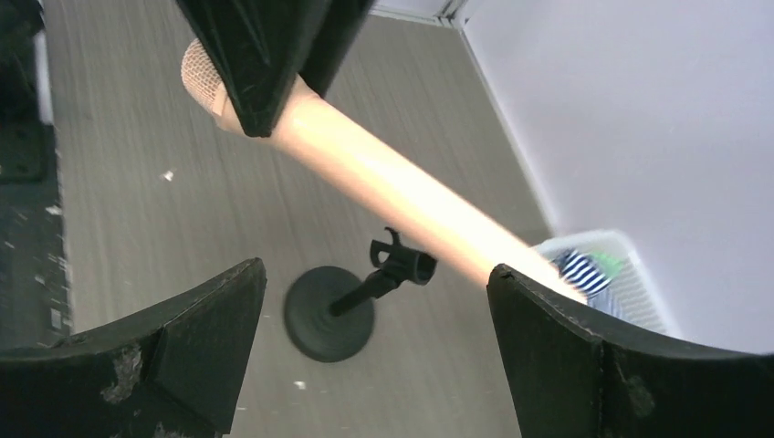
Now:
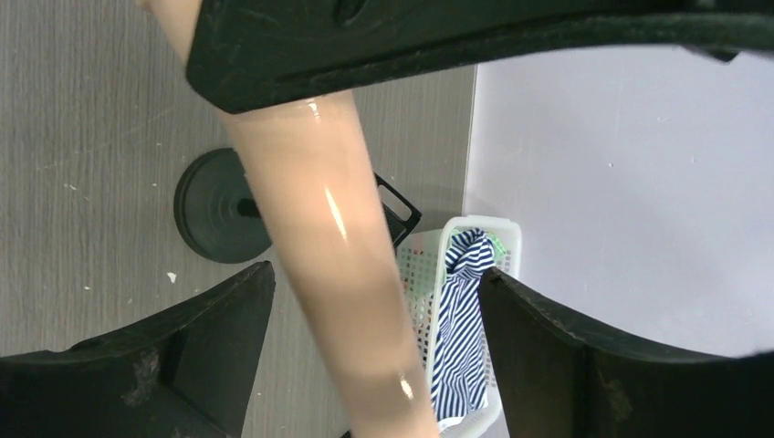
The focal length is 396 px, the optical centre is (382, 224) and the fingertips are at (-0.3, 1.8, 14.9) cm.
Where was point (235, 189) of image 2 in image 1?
[323, 297]
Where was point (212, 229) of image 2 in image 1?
[317, 334]
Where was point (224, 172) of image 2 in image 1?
[311, 286]
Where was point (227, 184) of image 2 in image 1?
[316, 296]
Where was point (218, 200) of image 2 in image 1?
[314, 310]
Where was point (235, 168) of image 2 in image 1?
[319, 280]
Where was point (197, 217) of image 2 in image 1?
[302, 328]
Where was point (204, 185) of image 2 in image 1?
[300, 302]
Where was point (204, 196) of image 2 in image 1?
[302, 310]
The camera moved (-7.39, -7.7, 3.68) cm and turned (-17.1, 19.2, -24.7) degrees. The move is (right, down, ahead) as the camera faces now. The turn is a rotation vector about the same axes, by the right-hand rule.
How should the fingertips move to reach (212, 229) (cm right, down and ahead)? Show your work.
In image 1: (317, 334)
Lens distortion: small
Corrected for the turn = (317, 334) rotated by (17.1, -19.2, 24.7) degrees = (154, 150)
Shift in y = 150 - 229 = -79 px
Pixels from centre = 150 - 224 = -74 px
Depth = (focal length · move down - pixels from centre · move ahead) / shift = (396 · (-7.7) - (-74) · 3.68) / (-79) = (-3049.2 - (-272.32)) / (-79) = -2776.88 / (-79) = 35.2 cm
Right of the camera = (x - centre x) · depth / focal length = (212 - 382) · 35.2 / 396 = -15.1 cm
Down from the camera = (y - centre y) · depth / focal length = (229 - 224) · 35.2 / 396 = 0.4 cm
Offset = (right, down, depth) - fingertips = (-15.1, 0.4, 35.2) - (-0.3, 1.8, 14.9) = (-14.8, -1.4, 20.3) cm
If I closed now, would that point be between the fingertips? no
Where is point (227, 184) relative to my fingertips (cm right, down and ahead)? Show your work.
In image 1: (316, 296)
Lens distortion: small
Corrected for the turn = (316, 296) rotated by (17.1, -19.2, 24.7) degrees = (167, 111)
Shift in y = 111 - 184 = -73 px
Pixels from centre = 111 - 224 = -113 px
Depth = (focal length · move down - pixels from centre · move ahead) / shift = (396 · (-7.7) - (-113) · 3.68) / (-73) = (-3049.2 - (-415.84)) / (-73) = -2633.36 / (-73) = 36.1 cm
Right of the camera = (x - centre x) · depth / focal length = (227 - 382) · 36.1 / 396 = -14.1 cm
Down from the camera = (y - centre y) · depth / focal length = (184 - 224) · 36.1 / 396 = -3.6 cm
Offset = (right, down, depth) - fingertips = (-14.1, -3.6, 36.1) - (-0.3, 1.8, 14.9) = (-13.8, -5.4, 21.2) cm
If I closed now, would that point be between the fingertips? no
